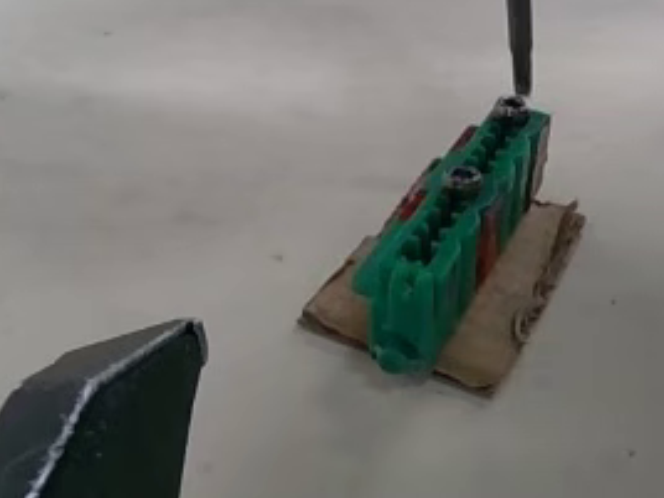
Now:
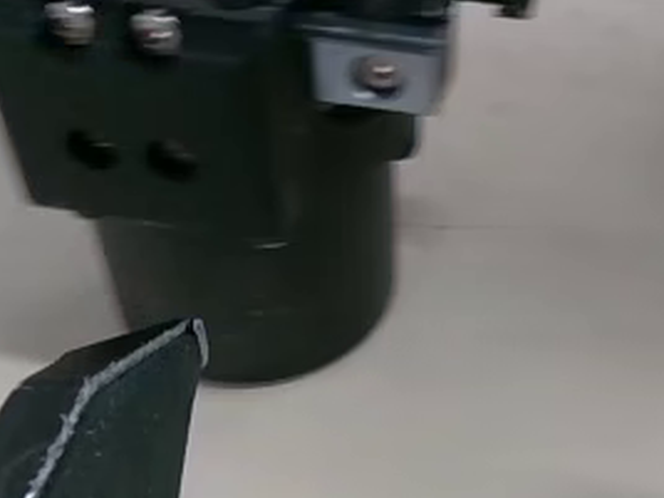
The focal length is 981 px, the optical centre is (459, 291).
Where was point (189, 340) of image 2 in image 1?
on the gripper
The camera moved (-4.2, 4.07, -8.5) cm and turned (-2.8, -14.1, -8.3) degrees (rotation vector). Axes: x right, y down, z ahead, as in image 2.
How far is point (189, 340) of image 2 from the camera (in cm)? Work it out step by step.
In image 1: it moves with the camera, so can't triangulate
Estimated depth: about 9.6 cm
